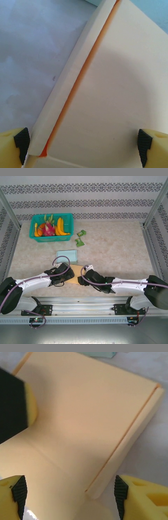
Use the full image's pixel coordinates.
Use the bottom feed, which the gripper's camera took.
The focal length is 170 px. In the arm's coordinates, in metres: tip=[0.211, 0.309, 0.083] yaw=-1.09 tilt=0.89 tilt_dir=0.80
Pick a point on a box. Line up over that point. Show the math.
Box: pixel (86, 411)
Where the gripper would land: (88, 484)
Offset right in the image ≈ 0.002 m
Offset up in the image ≈ 0.060 m
Image right, in the arm's axes = (cos(yaw), sin(yaw)) = (cos(-1.09), sin(-1.09)) = (0.462, -0.887)
Image up, in the arm's axes = (-sin(yaw), cos(yaw)) = (0.887, 0.462)
Move = offset right × image right + offset up × image up = 0.002 × (0.462, -0.887) + 0.060 × (0.887, 0.462) = (0.054, 0.026) m
New position = tip + move = (0.211, 0.309) + (0.054, 0.026) = (0.265, 0.335) m
Distance to move = √(0.054² + 0.026²) = 0.060 m
Lined up already (within 0.02 m)? 0.060 ≥ 0.02, so no
